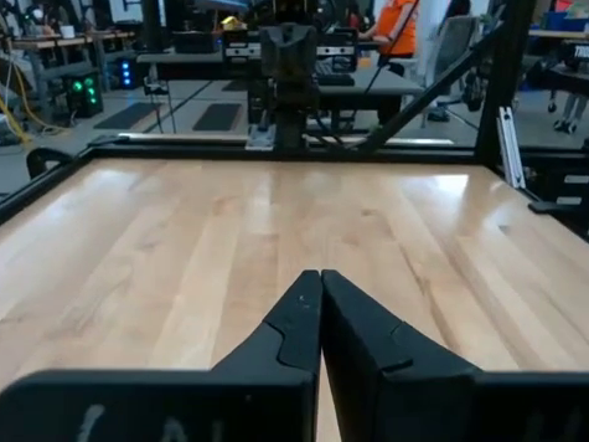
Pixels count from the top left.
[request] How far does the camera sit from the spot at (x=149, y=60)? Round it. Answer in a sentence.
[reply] In camera coordinates, the spot at (x=149, y=60) has a depth of 108 cm.
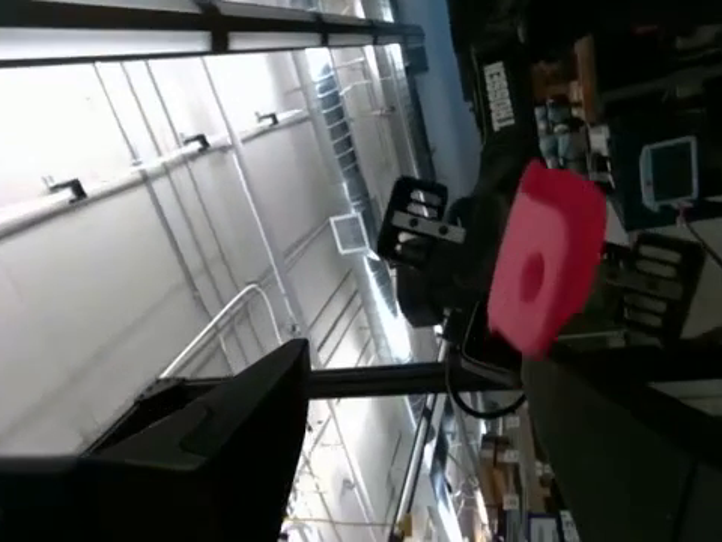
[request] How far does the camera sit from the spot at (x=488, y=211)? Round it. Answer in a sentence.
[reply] In camera coordinates, the spot at (x=488, y=211) has a depth of 31 cm.
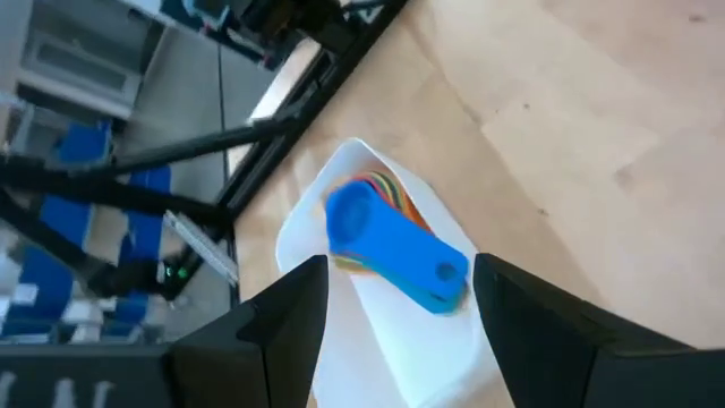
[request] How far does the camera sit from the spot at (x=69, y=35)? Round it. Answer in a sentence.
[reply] In camera coordinates, the spot at (x=69, y=35) has a depth of 420 cm.
